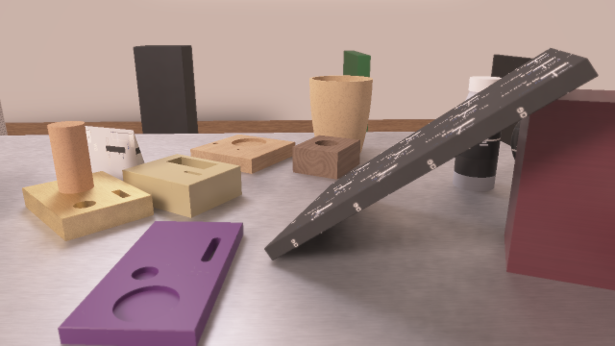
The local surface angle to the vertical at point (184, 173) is 88 deg.
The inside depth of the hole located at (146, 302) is 3 mm.
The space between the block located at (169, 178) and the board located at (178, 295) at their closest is 31 mm.
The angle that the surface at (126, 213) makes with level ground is 90 deg.
